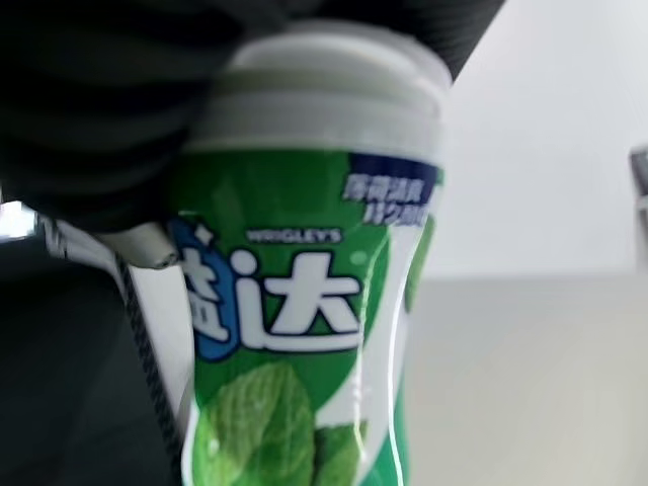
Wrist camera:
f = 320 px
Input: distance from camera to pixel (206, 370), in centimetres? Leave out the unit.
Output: 6.2
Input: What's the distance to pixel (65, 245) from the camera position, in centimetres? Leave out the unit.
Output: 22.6
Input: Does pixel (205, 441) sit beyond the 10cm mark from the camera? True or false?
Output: False.
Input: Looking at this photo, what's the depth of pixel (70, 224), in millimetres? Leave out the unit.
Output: 69
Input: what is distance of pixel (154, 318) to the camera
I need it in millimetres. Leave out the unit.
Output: 213
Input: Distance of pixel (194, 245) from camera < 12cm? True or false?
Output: True.
